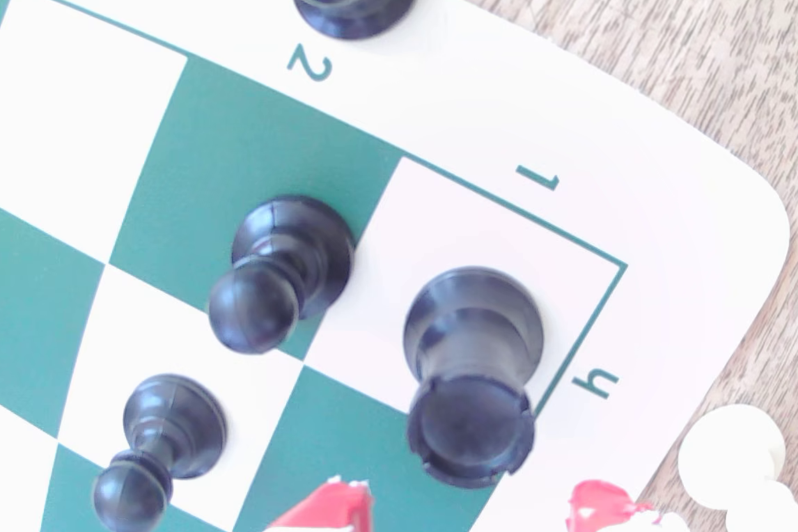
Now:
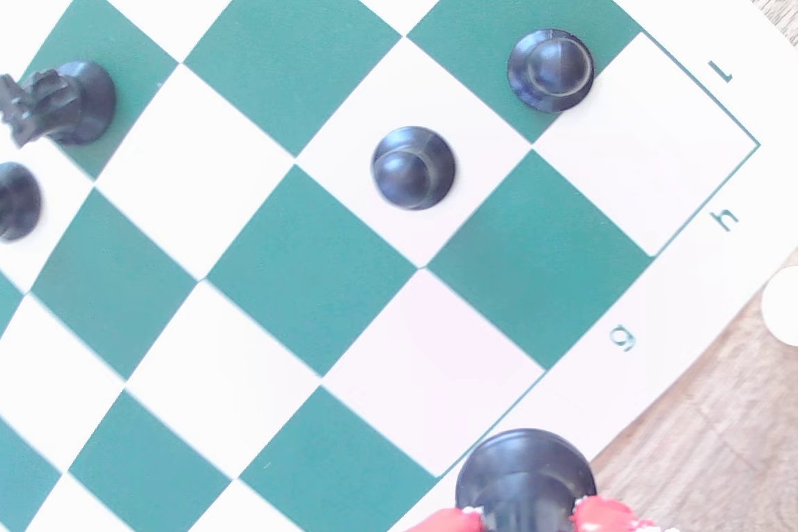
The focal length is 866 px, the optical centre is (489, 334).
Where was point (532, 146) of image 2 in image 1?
[304, 363]
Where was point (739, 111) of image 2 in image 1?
[582, 226]
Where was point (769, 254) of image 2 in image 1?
[677, 403]
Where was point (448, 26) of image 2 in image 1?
[150, 234]
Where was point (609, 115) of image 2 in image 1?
[390, 288]
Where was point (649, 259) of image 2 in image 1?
hidden
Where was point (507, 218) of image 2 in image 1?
[309, 452]
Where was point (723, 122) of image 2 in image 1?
[562, 250]
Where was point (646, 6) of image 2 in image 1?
[399, 115]
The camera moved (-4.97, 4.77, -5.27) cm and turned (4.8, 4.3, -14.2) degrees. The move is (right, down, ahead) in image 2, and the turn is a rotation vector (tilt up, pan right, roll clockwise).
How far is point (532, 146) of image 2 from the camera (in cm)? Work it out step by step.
Same point in image 1: (304, 363)
Lens distortion: small
Without the rotation = (304, 363) rotated by (-4.8, -4.3, 14.2) degrees = (224, 381)
Parallax in x = 224 − 532 = -308 px
Pixels from centre = 224 − 489 = -265 px
Depth = (focal length × move right − pixels from centre × move ahead) ÷ parallax = (866 × (-4.97) − (-265) × (-5.27)) ÷ (-308) = (-4304.02 − 1396.55) ÷ (-308) = -5700.57 ÷ (-308) = 18.5 cm
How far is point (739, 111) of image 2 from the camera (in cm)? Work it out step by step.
Same point in image 1: (582, 226)
Lens distortion: too large to triangulate
Depth ≈ 18.2 cm
